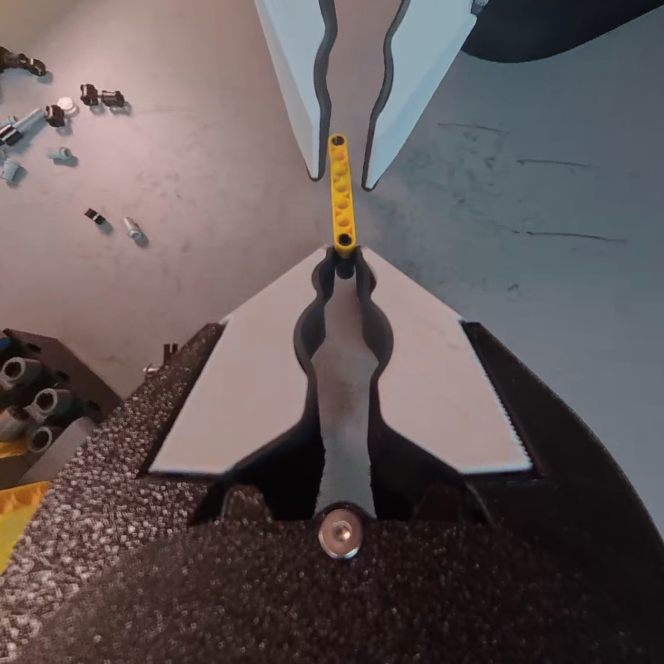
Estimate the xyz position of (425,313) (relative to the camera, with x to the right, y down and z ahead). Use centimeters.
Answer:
(2.4, -0.6, 9.9)

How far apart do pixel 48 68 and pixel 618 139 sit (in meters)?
0.291

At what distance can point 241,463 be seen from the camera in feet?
0.224

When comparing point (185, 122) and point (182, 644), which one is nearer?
point (182, 644)

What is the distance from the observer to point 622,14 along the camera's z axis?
0.553 feet

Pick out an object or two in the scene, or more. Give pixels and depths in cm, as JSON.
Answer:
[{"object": "grey worktop", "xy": [562, 303], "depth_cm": 15.4}, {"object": "black pin", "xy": [344, 270], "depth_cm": 14.3}]

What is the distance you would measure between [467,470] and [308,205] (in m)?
0.138

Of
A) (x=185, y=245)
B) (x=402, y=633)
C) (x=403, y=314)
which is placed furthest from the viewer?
(x=185, y=245)

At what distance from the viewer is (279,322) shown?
0.097m

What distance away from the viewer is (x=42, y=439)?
0.130 m

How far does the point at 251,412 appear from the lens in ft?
0.252

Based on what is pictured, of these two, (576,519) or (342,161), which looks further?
(342,161)

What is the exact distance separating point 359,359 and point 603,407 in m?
0.096

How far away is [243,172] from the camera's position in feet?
0.579

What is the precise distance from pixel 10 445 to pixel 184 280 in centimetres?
7.8

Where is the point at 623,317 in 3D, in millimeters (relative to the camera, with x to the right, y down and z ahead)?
(120, -7, 151)

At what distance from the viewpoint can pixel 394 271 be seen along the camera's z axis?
0.379 ft

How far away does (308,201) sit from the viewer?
0.562 ft
